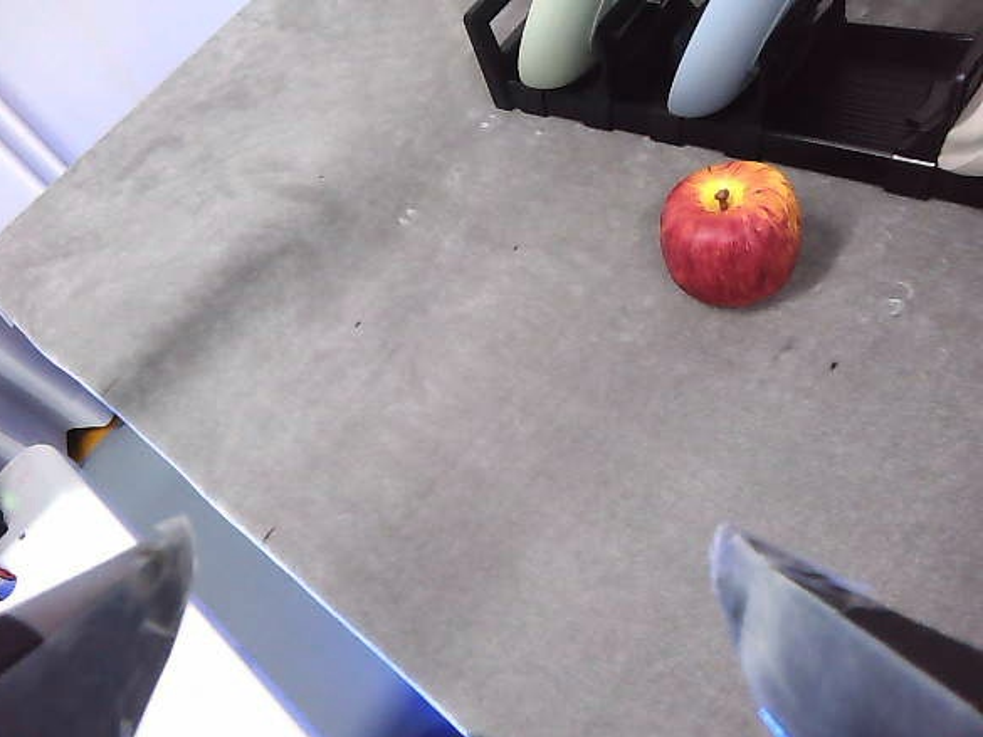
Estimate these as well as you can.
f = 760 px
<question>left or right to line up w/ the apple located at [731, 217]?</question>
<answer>right</answer>
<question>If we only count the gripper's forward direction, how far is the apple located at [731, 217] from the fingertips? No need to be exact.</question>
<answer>27 cm</answer>
